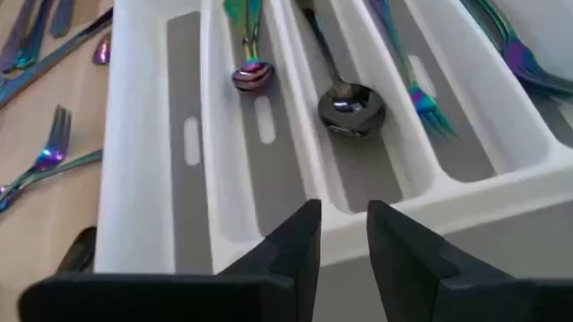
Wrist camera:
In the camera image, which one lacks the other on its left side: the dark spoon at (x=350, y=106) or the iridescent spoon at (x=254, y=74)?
The iridescent spoon

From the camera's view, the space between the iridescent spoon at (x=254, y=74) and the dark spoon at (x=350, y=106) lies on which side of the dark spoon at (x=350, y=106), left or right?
Left

